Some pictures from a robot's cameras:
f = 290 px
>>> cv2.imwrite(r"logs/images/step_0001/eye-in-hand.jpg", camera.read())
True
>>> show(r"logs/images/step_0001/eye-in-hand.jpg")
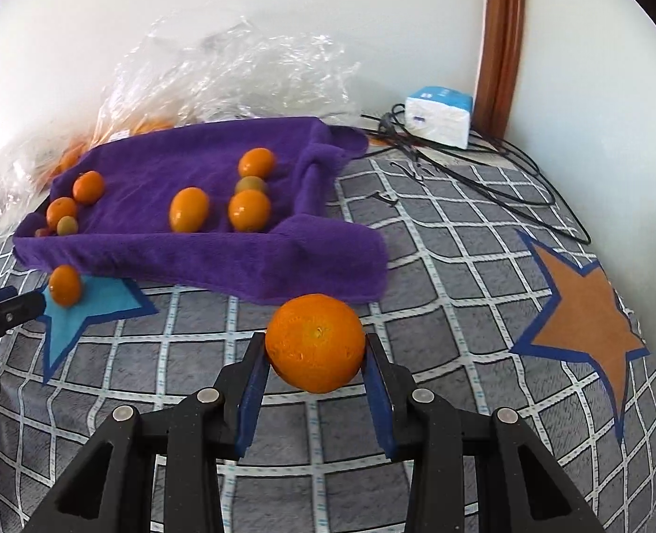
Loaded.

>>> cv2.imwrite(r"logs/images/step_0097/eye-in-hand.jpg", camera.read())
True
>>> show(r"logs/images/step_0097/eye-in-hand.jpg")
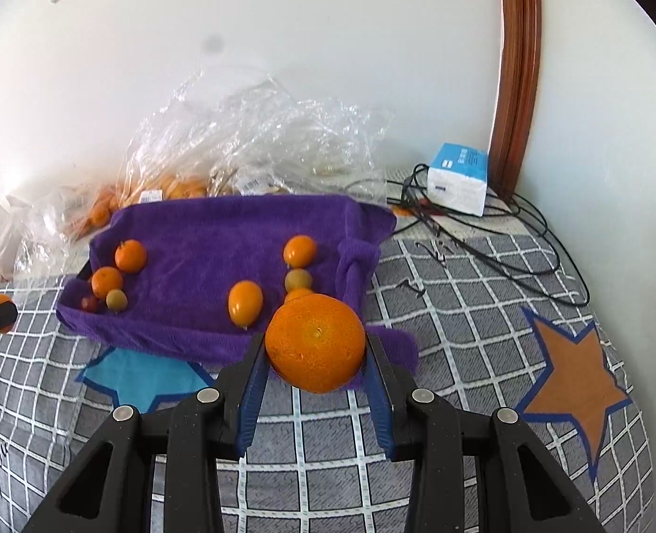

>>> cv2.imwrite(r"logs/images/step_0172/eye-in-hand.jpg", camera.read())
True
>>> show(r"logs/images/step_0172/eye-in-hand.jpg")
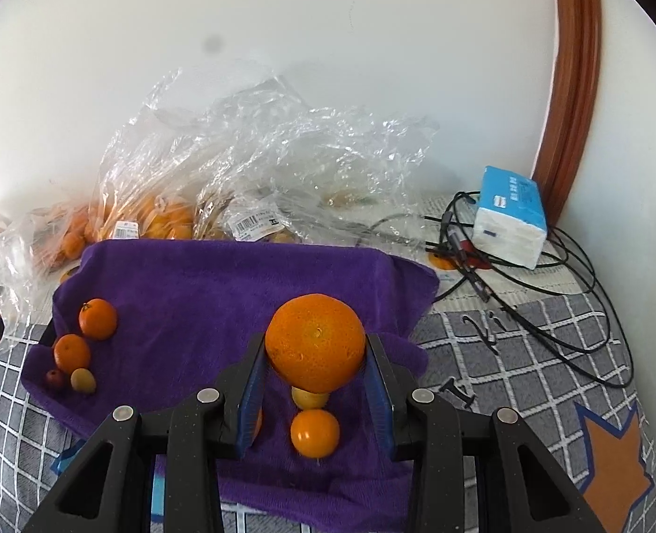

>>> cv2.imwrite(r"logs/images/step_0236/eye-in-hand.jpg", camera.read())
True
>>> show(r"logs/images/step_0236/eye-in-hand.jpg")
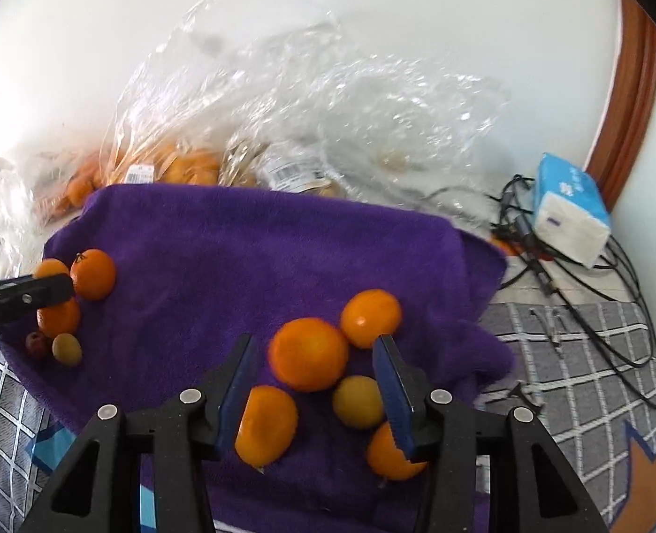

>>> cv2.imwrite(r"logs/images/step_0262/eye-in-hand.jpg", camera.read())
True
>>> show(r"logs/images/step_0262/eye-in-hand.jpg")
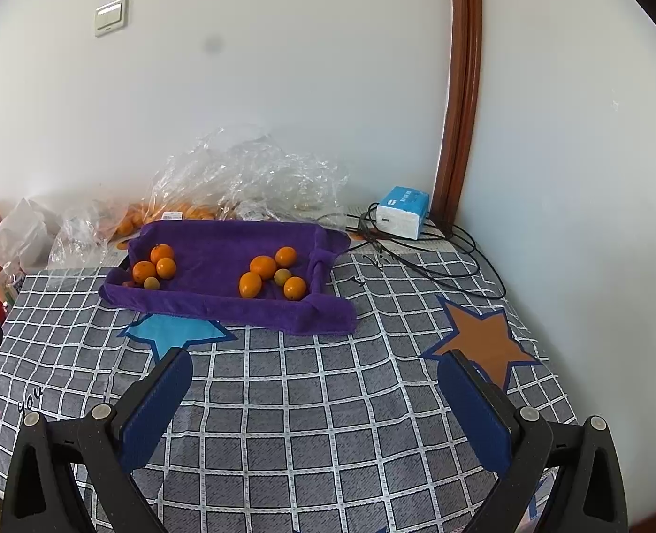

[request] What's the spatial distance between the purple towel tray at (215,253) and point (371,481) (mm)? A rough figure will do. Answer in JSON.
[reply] {"result_mm": 419}
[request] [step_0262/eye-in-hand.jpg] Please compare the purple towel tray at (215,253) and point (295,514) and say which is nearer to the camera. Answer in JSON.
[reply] {"result": "point (295,514)"}
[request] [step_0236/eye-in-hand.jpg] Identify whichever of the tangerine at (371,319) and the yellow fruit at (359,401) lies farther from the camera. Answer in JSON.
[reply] {"result": "tangerine"}
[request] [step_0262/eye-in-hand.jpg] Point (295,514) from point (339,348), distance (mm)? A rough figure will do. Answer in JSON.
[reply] {"result_mm": 200}
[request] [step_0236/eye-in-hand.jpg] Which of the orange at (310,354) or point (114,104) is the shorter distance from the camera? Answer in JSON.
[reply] {"result": "orange at (310,354)"}
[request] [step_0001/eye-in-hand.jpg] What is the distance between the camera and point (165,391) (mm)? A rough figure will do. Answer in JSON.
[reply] {"result_mm": 131}
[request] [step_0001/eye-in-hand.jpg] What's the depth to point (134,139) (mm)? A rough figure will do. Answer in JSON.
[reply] {"result_mm": 295}
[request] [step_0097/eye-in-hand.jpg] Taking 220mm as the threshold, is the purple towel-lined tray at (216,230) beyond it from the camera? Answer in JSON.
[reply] {"result": true}
